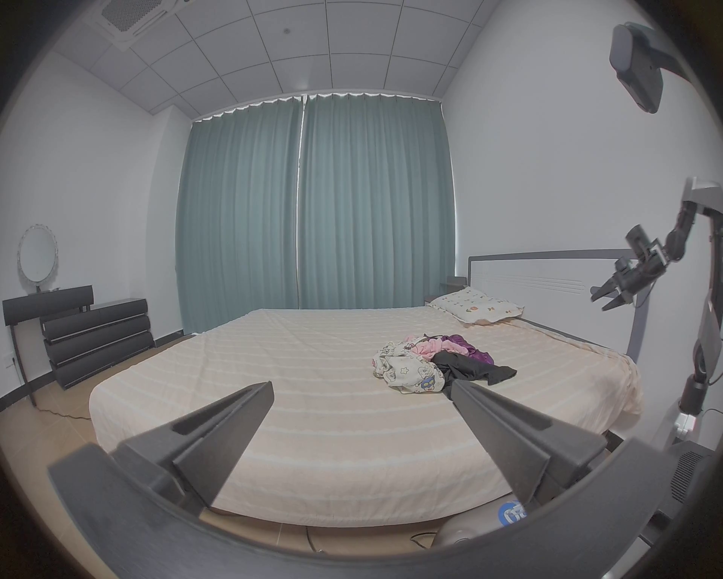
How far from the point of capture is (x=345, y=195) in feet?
6.22

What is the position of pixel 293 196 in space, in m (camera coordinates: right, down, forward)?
(-0.704, -0.964, 1.868)

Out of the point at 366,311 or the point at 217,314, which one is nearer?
the point at 366,311

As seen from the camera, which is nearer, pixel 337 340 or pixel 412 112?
pixel 337 340

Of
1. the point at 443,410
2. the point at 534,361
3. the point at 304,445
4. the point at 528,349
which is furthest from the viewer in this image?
the point at 528,349

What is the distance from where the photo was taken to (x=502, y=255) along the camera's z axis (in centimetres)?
123.3

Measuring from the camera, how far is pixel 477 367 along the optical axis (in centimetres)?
55.7

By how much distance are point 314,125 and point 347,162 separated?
0.63 metres

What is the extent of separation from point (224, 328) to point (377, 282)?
1439 millimetres

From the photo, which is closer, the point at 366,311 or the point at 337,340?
the point at 337,340

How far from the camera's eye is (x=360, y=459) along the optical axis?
30.4 centimetres

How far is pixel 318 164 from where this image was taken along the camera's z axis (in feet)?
6.03

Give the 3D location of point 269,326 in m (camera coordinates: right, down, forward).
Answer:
(-0.584, 0.238, 1.168)

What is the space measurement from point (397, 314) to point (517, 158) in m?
1.46

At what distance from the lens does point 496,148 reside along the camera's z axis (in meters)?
1.14

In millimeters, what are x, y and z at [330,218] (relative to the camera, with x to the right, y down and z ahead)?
(-311, -714, 1918)

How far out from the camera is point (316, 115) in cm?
175.9

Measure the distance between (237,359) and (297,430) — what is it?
1.562 ft

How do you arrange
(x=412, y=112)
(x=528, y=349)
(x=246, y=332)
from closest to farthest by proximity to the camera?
1. (x=528, y=349)
2. (x=246, y=332)
3. (x=412, y=112)

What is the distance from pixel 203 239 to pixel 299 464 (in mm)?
2512

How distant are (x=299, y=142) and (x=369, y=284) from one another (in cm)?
175.0

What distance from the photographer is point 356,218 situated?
1.93 meters

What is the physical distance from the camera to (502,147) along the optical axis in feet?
3.51
